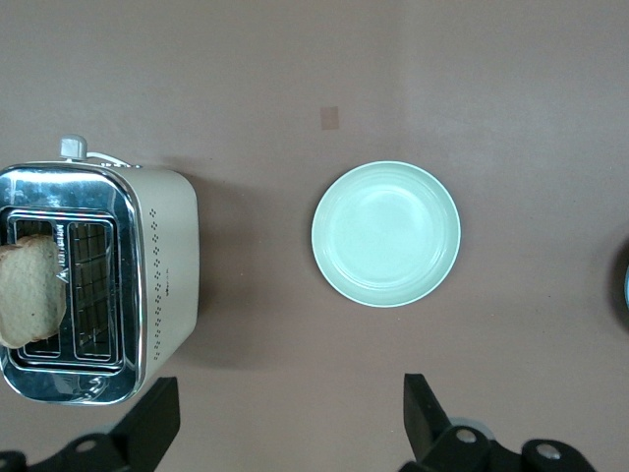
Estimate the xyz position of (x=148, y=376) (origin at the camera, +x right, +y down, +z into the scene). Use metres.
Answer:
(-0.182, 0.146, 0.407)

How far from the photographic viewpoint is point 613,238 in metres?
0.525

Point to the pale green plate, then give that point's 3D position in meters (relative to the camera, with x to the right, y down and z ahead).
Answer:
(387, 234), at (0.097, -0.008, 0.527)

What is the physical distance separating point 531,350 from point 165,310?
0.508 m

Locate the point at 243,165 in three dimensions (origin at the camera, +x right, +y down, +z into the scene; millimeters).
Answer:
(-103, -103, 527)

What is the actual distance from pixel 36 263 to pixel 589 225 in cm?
66.8

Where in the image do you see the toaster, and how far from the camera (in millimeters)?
[161, 265], 411 millimeters

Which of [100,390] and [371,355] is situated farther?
[371,355]

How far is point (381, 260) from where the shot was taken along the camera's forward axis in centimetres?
53.2

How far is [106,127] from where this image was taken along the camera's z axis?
20.63 inches

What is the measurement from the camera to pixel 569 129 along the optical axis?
0.504 m

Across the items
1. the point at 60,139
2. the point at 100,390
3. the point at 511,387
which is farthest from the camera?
the point at 511,387

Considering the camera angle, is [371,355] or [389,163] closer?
[389,163]

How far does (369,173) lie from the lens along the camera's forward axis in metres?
0.507

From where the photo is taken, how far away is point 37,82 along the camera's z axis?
517mm

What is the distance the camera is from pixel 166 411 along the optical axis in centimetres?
13.8

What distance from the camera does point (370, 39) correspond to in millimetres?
495

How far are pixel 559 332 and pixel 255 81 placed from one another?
559 millimetres

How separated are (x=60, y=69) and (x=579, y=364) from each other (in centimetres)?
84.6
